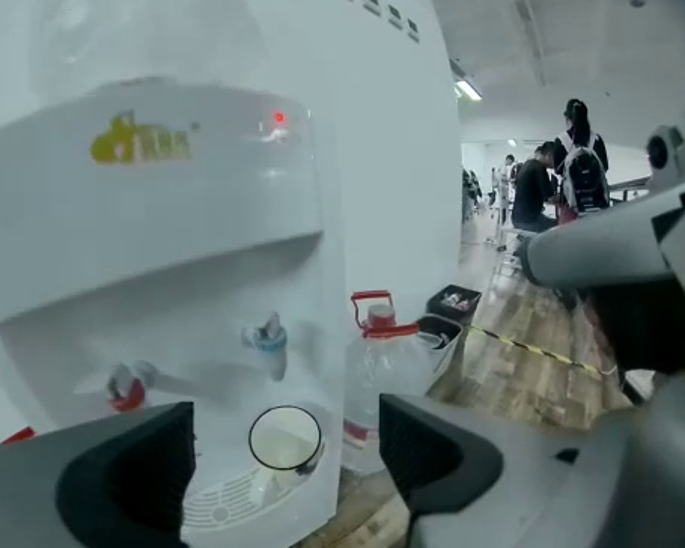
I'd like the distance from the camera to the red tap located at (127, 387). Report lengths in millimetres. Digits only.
87
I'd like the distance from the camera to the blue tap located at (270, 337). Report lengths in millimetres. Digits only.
152
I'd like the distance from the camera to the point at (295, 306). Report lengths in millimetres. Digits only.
215
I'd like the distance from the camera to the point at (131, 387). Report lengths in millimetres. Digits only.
91
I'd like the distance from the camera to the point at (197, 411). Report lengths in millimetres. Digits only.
166
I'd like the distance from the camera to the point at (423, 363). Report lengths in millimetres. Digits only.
536
